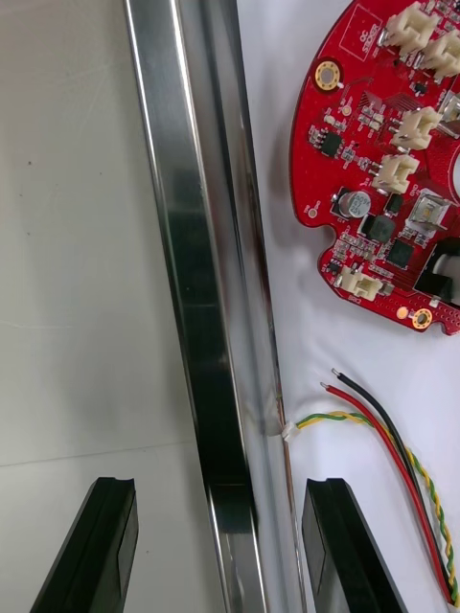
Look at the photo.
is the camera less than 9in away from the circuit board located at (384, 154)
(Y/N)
Y
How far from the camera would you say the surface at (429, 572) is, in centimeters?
13.0cm from the camera.
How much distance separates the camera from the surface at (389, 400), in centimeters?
It's about 11.8cm away.
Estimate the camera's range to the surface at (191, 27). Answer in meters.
Its depth is about 0.075m.
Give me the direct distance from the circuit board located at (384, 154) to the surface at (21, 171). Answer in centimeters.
Somewhere around 9.8cm.
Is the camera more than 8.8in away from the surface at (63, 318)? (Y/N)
N
